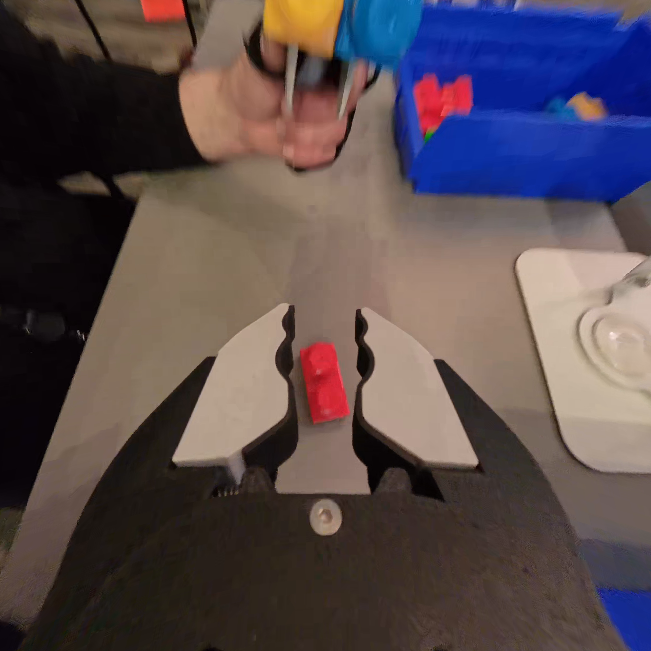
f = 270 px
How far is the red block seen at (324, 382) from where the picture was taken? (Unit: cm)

23.0 centimeters

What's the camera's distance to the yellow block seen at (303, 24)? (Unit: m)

0.111 meters

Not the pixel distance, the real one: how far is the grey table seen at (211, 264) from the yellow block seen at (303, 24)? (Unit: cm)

22.0 centimeters

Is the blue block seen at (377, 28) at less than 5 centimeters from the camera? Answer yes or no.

no

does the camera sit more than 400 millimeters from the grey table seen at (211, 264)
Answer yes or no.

no

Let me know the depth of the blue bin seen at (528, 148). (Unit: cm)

27.6 centimeters

